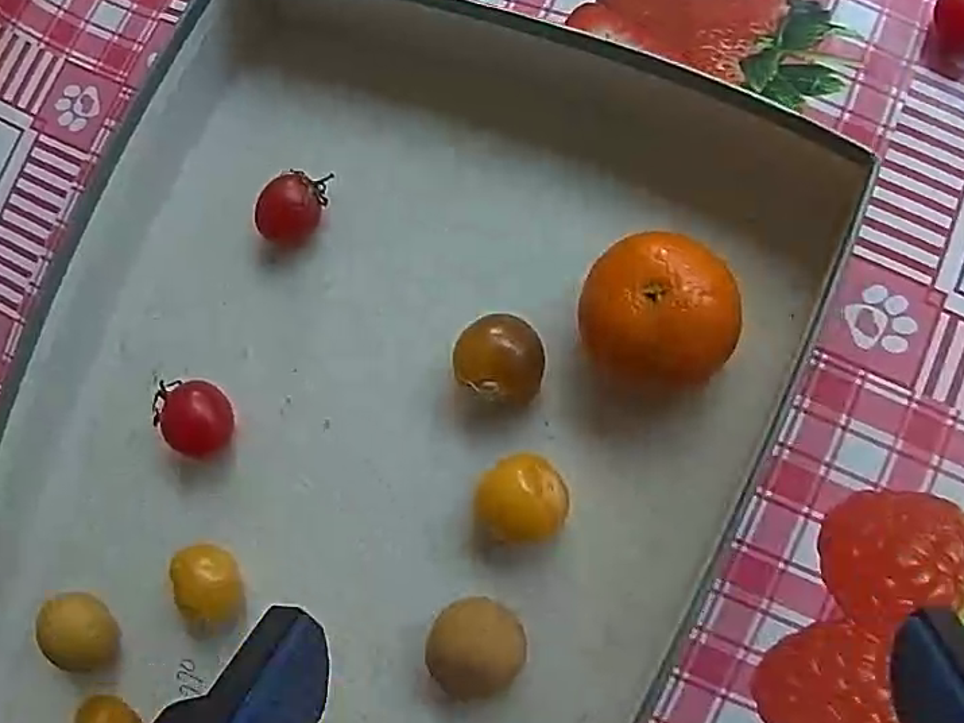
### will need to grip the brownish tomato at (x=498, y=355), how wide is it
That'd be about 2.4 cm.

